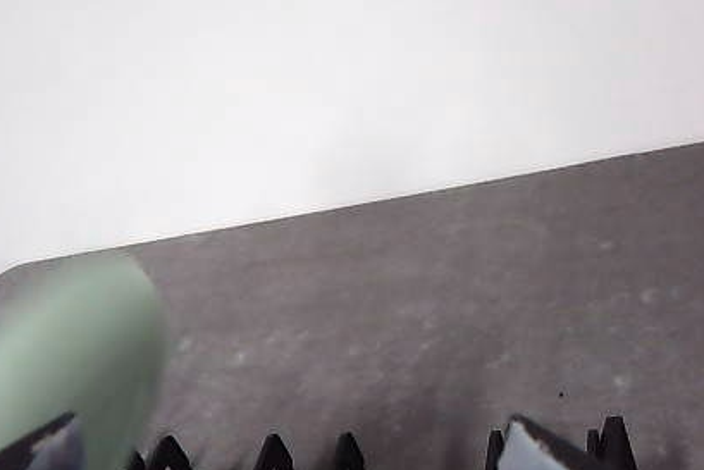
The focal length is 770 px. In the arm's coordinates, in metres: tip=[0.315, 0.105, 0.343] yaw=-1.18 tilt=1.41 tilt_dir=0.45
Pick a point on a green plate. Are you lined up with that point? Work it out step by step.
Green plate: pixel (57, 364)
Going straight down, the gripper lands: below the image
Offset right in the image ≈ -0.169 m
Offset up in the image ≈ 0.227 m
Image right, in the arm's axes = (cos(yaw), sin(yaw)) = (cos(-1.18), sin(-1.18)) = (0.381, -0.925)
Image up, in the arm's axes = (-sin(yaw), cos(yaw)) = (0.925, 0.381)
Move = offset right * image right + offset up * image up = -0.169 * (0.381, -0.925) + 0.227 * (0.925, 0.381) = (0.146, 0.243) m
Goal = tip + move = (0.315, 0.105) + (0.146, 0.243) = (0.461, 0.348) m
Length of the move = sqrt(0.146^2 + 0.243^2) = 0.283 m
Lined up (within 0.02 m)? 0.283 >= 0.02, so no
